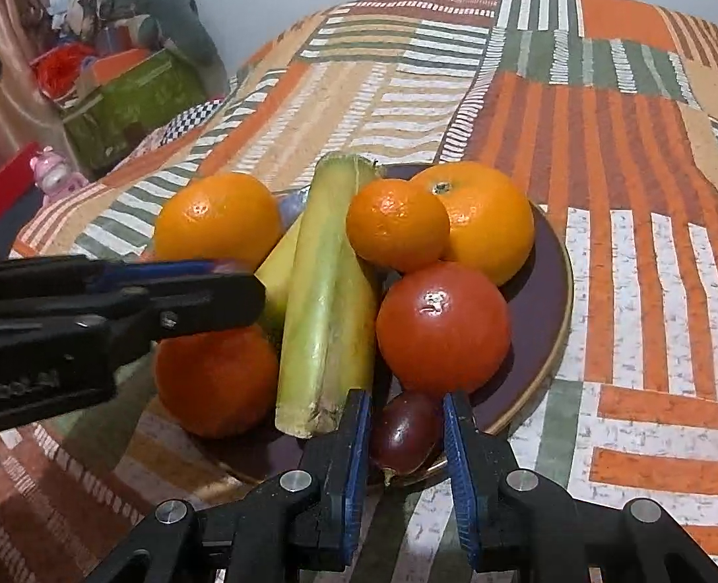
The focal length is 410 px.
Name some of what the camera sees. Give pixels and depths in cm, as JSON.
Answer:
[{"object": "cushion", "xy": [181, 20], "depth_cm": 114.4}, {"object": "dark plate", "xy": [550, 291], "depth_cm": 14.6}]

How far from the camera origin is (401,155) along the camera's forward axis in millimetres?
273

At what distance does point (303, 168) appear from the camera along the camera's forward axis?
0.977 feet

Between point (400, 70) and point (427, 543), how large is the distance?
380 millimetres

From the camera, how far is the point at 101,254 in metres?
0.301

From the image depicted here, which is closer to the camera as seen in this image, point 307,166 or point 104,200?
point 307,166

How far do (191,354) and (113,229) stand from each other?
0.254m

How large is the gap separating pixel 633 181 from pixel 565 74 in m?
0.167

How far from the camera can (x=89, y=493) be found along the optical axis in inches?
5.89

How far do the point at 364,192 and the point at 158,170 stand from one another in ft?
1.178

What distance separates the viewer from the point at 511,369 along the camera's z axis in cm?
13.1

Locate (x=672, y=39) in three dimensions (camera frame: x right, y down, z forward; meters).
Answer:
(0.353, -0.305, 0.302)

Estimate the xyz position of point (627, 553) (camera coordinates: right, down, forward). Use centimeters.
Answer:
(4.7, 4.7, 5.0)

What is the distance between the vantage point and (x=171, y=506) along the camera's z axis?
67 millimetres

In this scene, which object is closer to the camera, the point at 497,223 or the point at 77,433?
the point at 497,223

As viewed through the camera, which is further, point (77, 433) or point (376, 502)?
point (77, 433)

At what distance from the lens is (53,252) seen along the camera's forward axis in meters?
0.305

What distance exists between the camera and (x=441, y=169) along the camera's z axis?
16.5 cm
